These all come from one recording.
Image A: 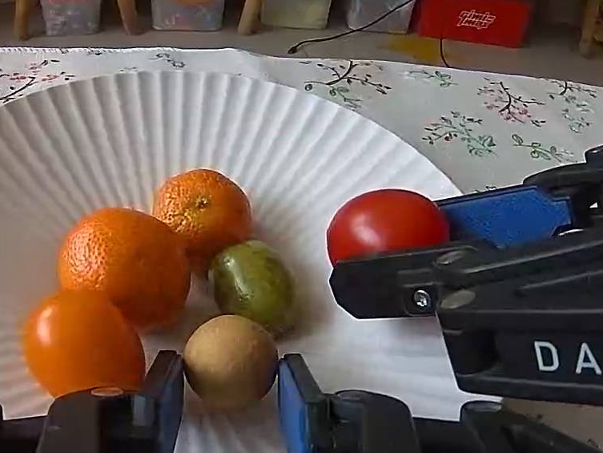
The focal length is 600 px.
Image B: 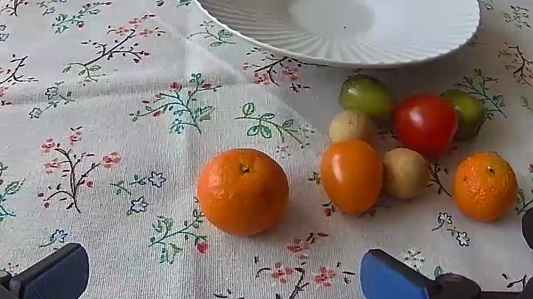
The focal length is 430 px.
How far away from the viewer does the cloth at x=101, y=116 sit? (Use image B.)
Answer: The depth is 10.1 inches.
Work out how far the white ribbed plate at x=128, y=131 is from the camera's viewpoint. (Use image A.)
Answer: I'd say 9.6 inches.
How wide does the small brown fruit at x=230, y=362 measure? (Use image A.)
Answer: Looks like 1.0 inches.
